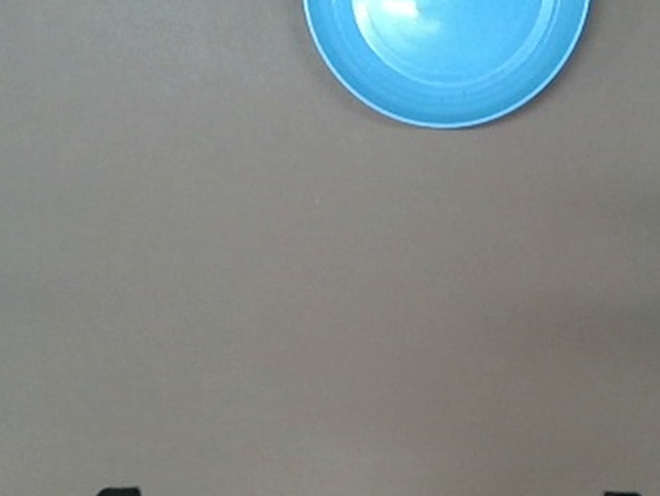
Work out how far the spot at (335, 435) is from the camera's viewpoint. Answer in mm. Return JSON.

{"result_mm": 631}

Can you tell how far the spot at (479, 459) is from the camera? Answer in mm. Return JSON.

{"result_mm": 614}

How far away from the viewer does the spot at (651, 177) sit? Answer in mm. Return JSON.

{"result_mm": 547}

What is the depth value of the spot at (329, 141)? Answer in mm. Return JSON.

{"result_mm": 586}

The spot at (499, 153) — depth? Answer in mm. Return JSON.

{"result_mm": 564}

